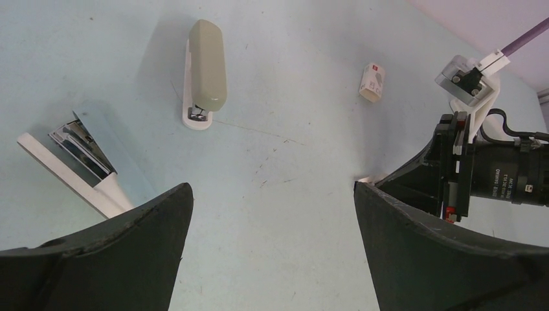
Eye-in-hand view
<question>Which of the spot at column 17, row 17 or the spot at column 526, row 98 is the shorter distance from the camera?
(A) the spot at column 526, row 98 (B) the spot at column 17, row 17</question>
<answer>B</answer>
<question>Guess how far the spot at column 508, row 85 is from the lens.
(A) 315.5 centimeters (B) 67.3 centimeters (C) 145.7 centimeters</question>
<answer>B</answer>
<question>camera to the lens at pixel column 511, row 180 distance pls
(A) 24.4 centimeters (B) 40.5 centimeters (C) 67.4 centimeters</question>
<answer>A</answer>
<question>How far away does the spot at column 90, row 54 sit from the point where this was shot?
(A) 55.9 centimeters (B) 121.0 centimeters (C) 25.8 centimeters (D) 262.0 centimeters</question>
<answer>C</answer>
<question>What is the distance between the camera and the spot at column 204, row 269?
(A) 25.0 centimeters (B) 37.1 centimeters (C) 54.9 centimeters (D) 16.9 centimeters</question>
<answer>A</answer>
